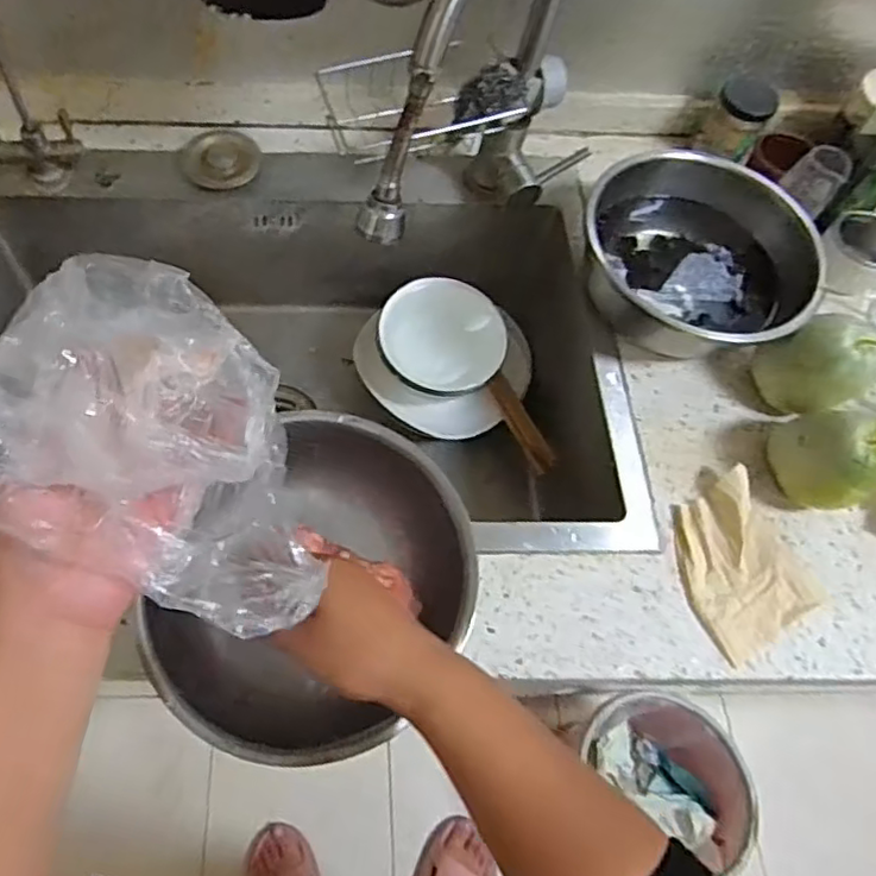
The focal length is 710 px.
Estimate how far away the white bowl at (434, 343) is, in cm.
78.8
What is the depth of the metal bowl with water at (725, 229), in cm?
67.6
